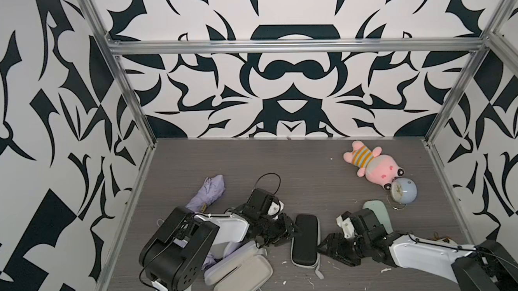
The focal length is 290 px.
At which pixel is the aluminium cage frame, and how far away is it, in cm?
(488, 41), 90.6 cm
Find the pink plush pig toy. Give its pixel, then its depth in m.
(382, 170), 1.048 m
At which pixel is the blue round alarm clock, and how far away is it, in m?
(404, 190), 0.974 m
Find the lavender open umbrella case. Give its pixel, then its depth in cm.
(249, 276), 85.8 cm
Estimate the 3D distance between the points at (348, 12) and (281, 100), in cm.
37.8
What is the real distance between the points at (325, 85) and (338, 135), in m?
0.26
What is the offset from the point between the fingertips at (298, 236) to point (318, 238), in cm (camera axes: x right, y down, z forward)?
6.1, 0.4, -0.8
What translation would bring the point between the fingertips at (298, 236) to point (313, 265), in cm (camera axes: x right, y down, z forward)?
4.0, 6.9, -6.5
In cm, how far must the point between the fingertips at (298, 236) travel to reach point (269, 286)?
17.3
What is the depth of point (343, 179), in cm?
110.5
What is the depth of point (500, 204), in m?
0.89
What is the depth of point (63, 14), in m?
0.78
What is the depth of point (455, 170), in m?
1.12
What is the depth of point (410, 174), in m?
1.13
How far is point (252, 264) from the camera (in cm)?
88.2
